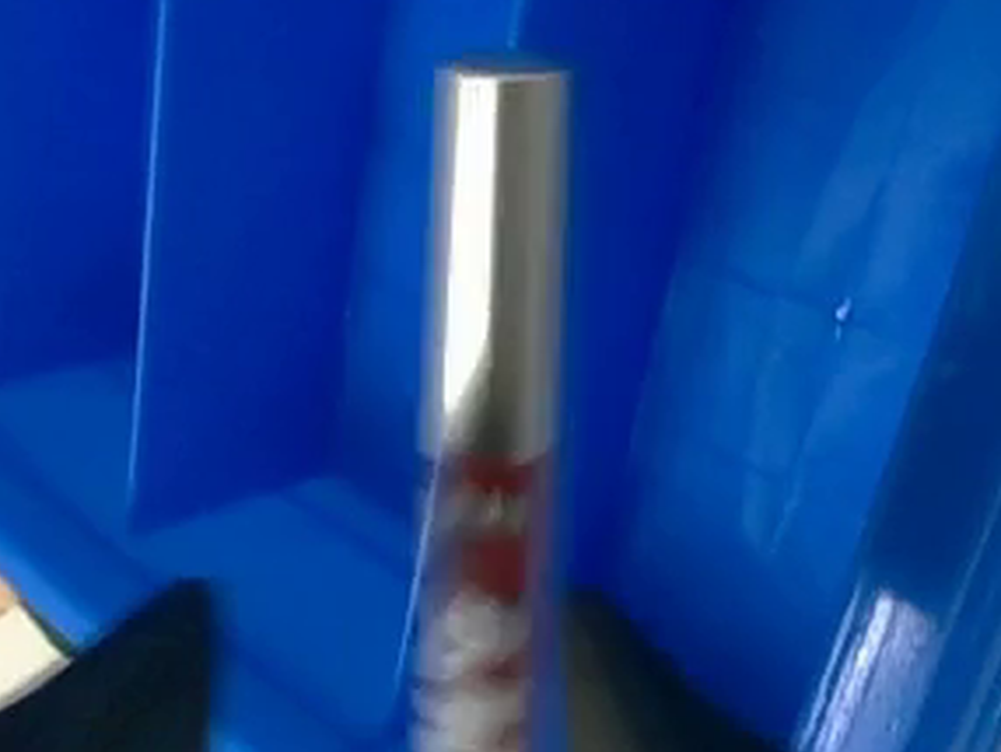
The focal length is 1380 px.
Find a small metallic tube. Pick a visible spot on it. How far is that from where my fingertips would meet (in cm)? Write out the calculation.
Where the fingertips would meet: at (383, 618), depth ≈ 14.9 cm
Small metallic tube: at (502, 110), depth ≈ 13.2 cm
Forward = object depth - fingertip depth = 13.2 - 14.9 = -1.7 cm
Right of the fingertips ≈ 1.2 cm
Down from the fingertips ≈ -5.1 cm
Straight-line distance = √(forward² + right² + down²) = √((-1.7)² + 1.2² + (-5.1)²) = 5.5 cm
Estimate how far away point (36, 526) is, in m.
0.304
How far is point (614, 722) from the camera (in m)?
0.105
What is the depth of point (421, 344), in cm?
30.5
